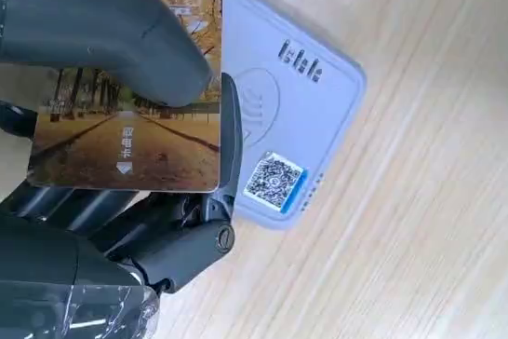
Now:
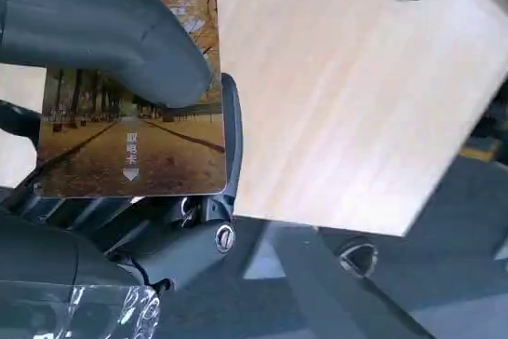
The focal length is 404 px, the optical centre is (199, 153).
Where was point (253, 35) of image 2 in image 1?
[394, 231]
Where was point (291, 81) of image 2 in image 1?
[435, 287]
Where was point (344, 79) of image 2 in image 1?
[501, 286]
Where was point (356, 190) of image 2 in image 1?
out of view
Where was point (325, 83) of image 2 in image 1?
[476, 290]
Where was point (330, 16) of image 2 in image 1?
[487, 210]
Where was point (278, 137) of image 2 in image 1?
out of view
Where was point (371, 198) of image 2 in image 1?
out of view
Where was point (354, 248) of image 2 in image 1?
out of view
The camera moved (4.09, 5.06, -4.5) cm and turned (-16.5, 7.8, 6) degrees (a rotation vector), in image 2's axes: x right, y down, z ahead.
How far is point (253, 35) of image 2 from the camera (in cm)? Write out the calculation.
In image 1: (394, 231)
Lens distortion: small
Without the rotation = (394, 231) rotated by (16.5, -7.8, -6) degrees = (329, 96)
Shift in x = 329 - 253 = 76 px
Pixels from centre = 329 - 199 = 130 px
Depth = (focal length * move right - pixels from centre * move ahead) / shift = (404 * 4.09 - 130 * (-4.5)) / 76 = (1652.36 - (-585)) / 76 = 2237.36 / 76 = 29.4 cm
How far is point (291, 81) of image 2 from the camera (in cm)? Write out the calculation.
In image 1: (435, 287)
Lens distortion: small
Without the rotation = (435, 287) rotated by (16.5, -7.8, -6) degrees = (364, 142)
Shift in x = 364 - 291 = 73 px
Pixels from centre = 364 - 199 = 165 px
Depth = (focal length * move right - pixels from centre * move ahead) / shift = (404 * 4.09 - 165 * (-4.5)) / 73 = (1652.36 - (-742.5)) / 73 = 2394.86 / 73 = 32.8 cm
